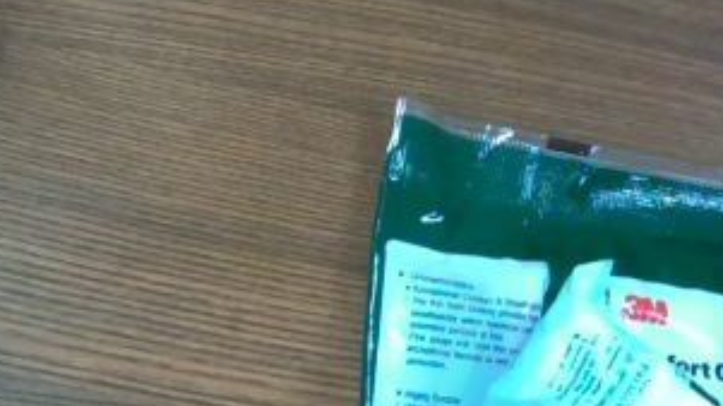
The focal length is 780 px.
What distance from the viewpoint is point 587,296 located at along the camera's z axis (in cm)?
23.1

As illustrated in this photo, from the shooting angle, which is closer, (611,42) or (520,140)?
(520,140)

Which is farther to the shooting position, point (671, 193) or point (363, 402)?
point (671, 193)

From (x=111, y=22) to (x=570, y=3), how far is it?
160 mm

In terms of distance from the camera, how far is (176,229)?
0.765 feet

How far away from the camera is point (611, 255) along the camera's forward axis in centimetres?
27.0

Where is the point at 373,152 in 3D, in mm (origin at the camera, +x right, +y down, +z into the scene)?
(3, -16, 259)

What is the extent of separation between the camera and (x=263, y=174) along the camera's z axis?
9.69 inches

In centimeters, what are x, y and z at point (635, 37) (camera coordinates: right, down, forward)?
(9.4, -5.8, 30.0)

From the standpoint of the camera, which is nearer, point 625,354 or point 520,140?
point 625,354

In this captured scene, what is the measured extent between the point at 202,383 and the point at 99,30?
115 mm

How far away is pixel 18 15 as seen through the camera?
0.232 m

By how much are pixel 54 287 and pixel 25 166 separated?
38 mm

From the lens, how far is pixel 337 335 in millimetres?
243

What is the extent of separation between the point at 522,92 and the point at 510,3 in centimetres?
3.2

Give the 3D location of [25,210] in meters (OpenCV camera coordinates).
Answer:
(-0.100, 0.002, 0.220)

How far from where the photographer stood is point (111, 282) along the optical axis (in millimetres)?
224

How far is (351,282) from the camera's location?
248 mm

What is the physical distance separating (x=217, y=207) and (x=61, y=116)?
0.056 m

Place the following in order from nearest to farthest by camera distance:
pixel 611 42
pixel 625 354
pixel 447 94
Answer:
pixel 625 354, pixel 447 94, pixel 611 42

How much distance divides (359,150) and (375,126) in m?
0.010

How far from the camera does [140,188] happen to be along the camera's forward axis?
23.2cm

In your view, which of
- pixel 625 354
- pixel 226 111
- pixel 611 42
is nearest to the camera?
pixel 625 354
